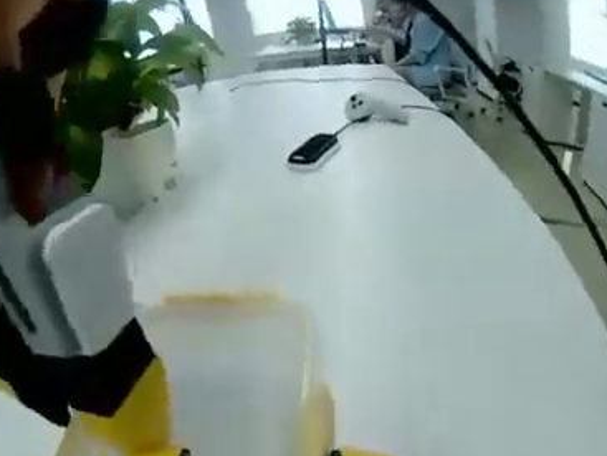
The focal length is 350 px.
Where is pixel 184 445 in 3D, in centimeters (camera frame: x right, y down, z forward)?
(-7.1, 13.1, 17.3)

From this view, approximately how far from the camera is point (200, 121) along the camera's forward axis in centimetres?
82.2

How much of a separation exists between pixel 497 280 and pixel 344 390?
0.558ft

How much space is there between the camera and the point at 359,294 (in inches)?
10.68

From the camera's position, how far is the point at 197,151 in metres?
0.617

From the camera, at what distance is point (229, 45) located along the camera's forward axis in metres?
4.372

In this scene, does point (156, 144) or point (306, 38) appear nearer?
point (156, 144)

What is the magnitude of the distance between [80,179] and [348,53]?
264.4 cm

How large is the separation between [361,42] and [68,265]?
9.996 ft

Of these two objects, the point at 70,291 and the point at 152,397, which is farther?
the point at 152,397

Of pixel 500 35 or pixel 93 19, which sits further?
pixel 500 35

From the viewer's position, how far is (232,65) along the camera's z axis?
4.425 m

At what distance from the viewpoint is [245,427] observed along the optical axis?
0.603ft

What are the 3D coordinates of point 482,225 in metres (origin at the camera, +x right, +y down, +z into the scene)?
(0.191, -0.010, 0.339)

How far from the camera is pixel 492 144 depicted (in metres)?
2.730

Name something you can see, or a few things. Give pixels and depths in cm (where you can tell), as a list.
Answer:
- white table (467, 309): 24.6 cm
- clear container (229, 425)

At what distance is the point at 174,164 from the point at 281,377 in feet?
1.039

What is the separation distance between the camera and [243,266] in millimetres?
315
